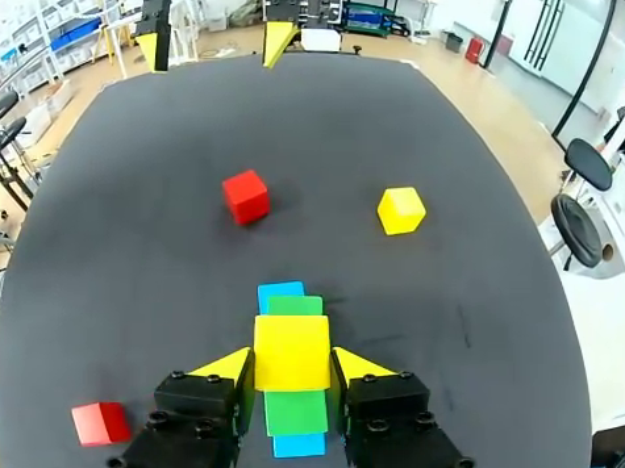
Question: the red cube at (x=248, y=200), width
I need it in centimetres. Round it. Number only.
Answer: 3

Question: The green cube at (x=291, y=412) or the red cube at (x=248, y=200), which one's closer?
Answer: green cube

